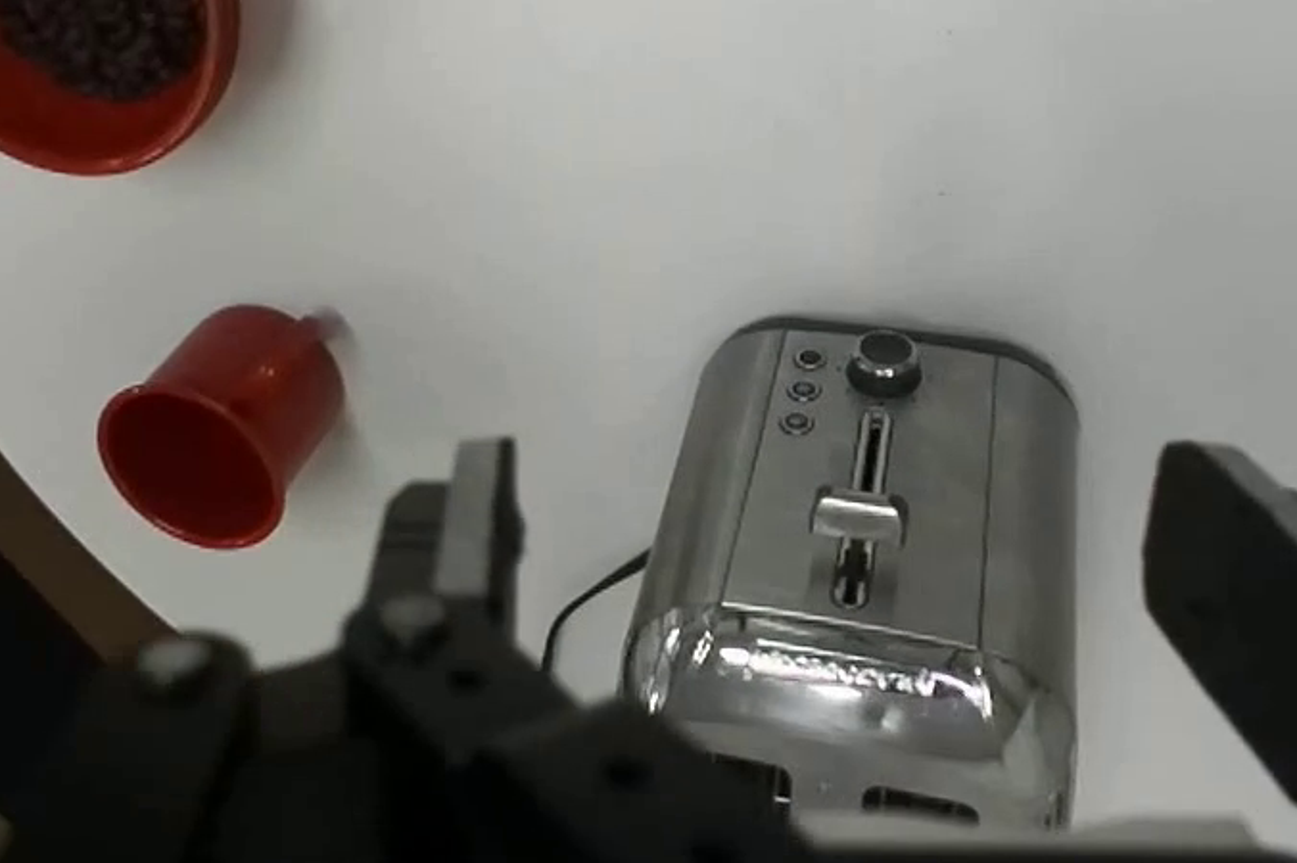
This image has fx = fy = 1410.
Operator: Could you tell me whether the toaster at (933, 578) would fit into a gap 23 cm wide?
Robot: yep
